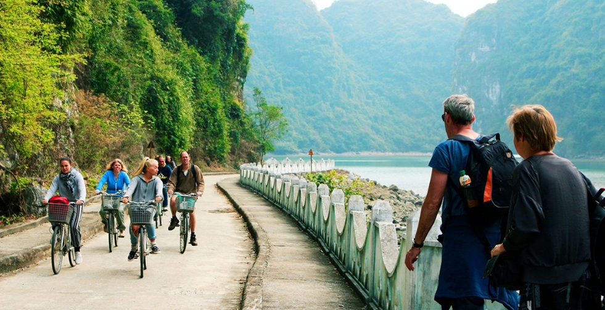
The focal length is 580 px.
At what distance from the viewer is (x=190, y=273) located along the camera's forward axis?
8.84 metres

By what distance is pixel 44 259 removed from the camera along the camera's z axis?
10.1 m

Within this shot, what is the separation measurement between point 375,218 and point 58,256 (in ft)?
16.8

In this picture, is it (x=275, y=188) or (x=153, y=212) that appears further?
(x=275, y=188)

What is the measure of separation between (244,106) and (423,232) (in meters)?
63.9

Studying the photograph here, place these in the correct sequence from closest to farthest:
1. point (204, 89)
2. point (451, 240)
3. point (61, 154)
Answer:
point (451, 240), point (61, 154), point (204, 89)

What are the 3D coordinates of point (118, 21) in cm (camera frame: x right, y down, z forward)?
(-975, -710, 3094)

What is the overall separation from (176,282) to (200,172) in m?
3.65

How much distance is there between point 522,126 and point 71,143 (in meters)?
21.1

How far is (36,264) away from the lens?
377 inches

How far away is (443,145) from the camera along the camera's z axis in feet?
12.9

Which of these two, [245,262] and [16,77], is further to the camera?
[16,77]

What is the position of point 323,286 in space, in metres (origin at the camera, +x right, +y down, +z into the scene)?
(0.28, 1.75, 7.73)

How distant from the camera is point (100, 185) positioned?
10539 millimetres

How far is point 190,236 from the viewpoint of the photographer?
1255 centimetres

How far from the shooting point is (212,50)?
5338cm

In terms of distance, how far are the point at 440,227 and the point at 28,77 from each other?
10.6m

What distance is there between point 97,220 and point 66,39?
7211 millimetres

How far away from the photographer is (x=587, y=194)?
333 centimetres

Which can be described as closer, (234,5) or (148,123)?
(148,123)

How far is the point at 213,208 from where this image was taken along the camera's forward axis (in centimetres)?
2039

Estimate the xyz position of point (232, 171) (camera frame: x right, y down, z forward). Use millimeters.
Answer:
(-6679, 1537, 55906)

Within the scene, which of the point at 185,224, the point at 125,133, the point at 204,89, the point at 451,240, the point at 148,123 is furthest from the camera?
the point at 204,89
